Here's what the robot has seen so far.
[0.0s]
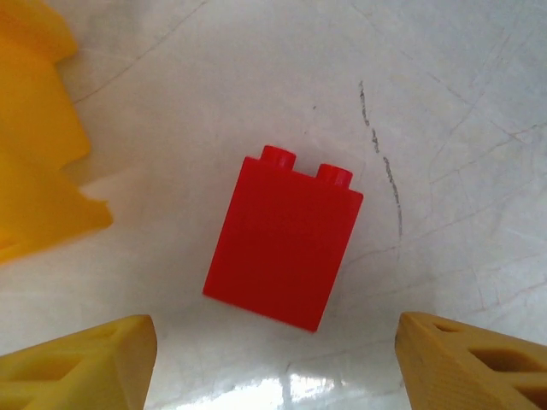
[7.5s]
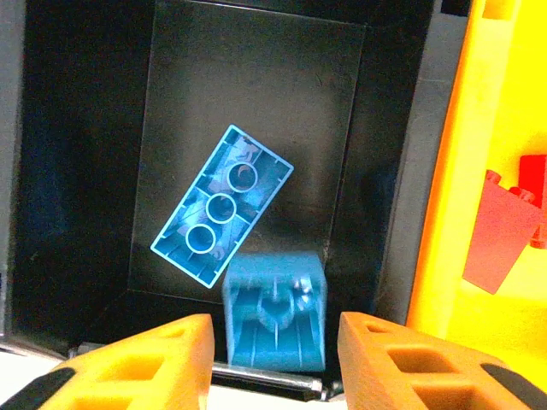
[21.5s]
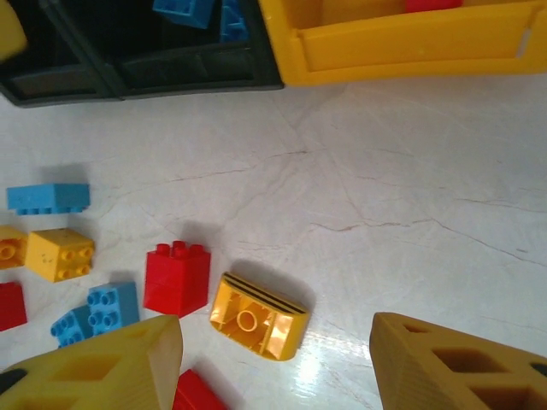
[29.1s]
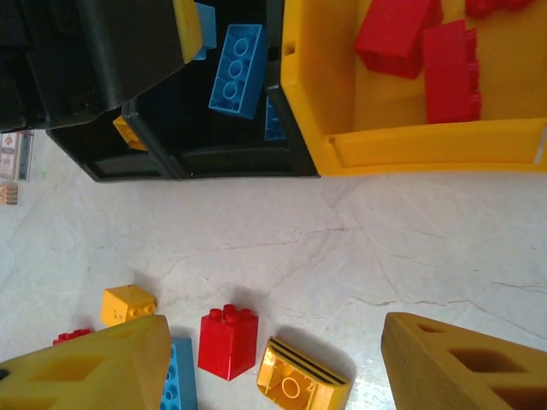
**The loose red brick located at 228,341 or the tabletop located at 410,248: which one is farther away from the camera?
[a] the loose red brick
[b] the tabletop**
a

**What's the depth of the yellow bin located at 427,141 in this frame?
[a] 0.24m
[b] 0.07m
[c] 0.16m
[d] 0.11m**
c

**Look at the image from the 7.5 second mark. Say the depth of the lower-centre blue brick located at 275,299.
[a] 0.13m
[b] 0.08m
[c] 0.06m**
a

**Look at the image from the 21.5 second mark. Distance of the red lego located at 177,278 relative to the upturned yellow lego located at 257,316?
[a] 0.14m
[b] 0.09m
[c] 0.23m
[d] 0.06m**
d

